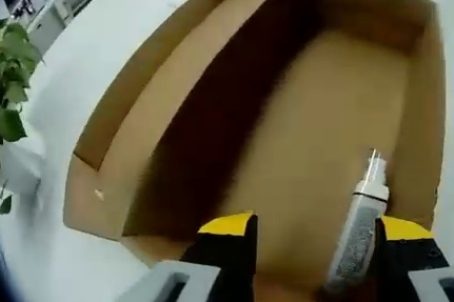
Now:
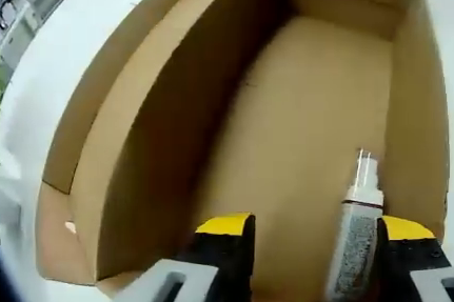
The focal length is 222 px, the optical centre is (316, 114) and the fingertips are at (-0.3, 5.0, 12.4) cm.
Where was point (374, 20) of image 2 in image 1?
[395, 35]
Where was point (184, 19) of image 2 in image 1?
[224, 26]
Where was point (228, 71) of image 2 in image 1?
[261, 75]
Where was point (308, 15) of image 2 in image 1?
[336, 28]
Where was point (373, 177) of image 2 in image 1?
[381, 174]
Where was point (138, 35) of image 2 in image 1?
[178, 35]
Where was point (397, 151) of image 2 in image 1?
[406, 153]
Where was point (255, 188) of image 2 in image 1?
[275, 180]
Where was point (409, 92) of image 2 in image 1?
[421, 101]
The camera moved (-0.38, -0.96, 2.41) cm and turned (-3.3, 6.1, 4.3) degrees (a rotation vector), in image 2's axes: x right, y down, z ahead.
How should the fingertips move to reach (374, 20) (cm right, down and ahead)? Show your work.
In image 1: (395, 35)
Lens distortion: too large to triangulate
Estimated depth ≈ 22.5 cm
Right of the camera ≈ 6.4 cm
Down from the camera ≈ -10.4 cm
Offset = (right, down, depth) − fingertips = (6.4, -10.4, 22.5) − (-0.3, 5.0, 12.4) = (6.7, -15.4, 10.1) cm
Between the fingers? no
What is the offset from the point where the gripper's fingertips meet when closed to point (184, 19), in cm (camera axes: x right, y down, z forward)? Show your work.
In image 1: (224, 26)
Lens distortion: too large to triangulate
Estimated depth ≈ 13.1 cm
Right of the camera ≈ -9.6 cm
Down from the camera ≈ -7.0 cm
Offset = (right, down, depth) − fingertips = (-9.6, -7.0, 13.1) − (-0.3, 5.0, 12.4) = (-9.3, -12.0, 0.7) cm
Between the fingers? no
